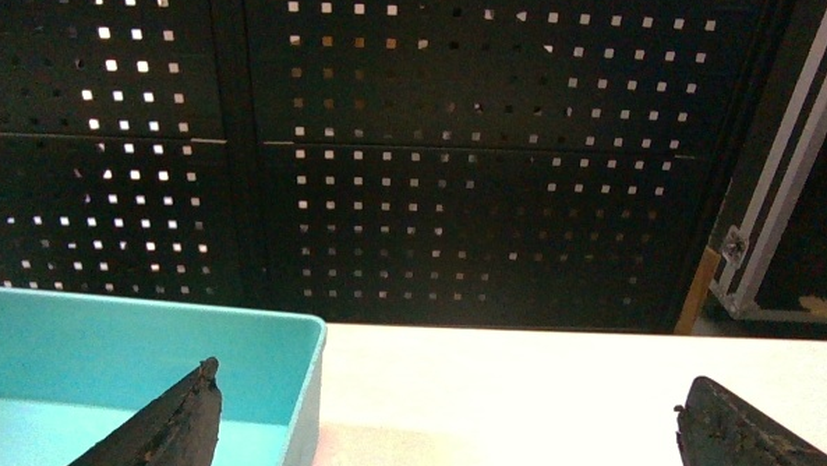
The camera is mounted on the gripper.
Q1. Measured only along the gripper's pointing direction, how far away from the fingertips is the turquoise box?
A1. 0.215 m

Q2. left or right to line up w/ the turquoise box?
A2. Left

